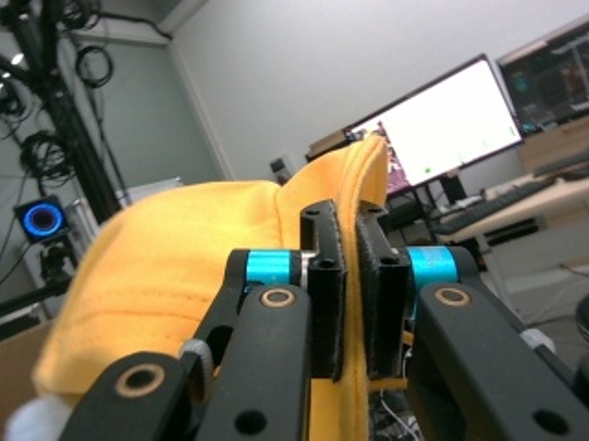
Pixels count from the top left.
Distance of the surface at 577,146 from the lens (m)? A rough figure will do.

Roughly 2.02 metres.

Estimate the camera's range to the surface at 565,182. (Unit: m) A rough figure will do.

Somewhere near 1.29 metres.

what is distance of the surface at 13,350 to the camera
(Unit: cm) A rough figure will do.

Approximately 165 centimetres.

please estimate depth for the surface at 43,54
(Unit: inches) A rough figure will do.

Its depth is about 53 inches.

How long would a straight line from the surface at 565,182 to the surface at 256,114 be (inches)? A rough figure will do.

112 inches

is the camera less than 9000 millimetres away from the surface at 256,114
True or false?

true

